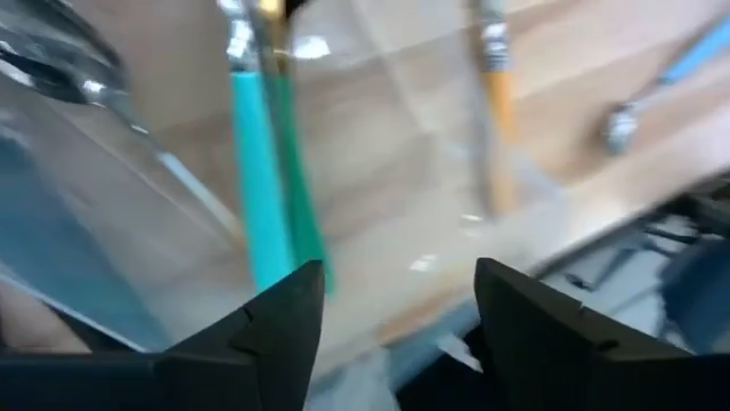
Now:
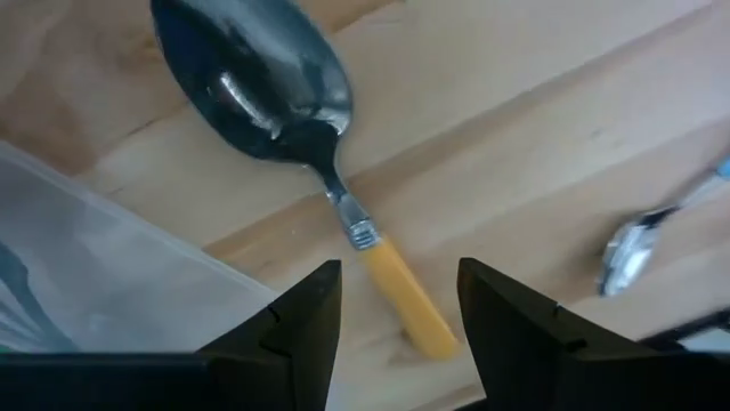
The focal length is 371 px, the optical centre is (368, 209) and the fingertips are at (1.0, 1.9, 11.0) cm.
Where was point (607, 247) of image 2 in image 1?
[604, 126]
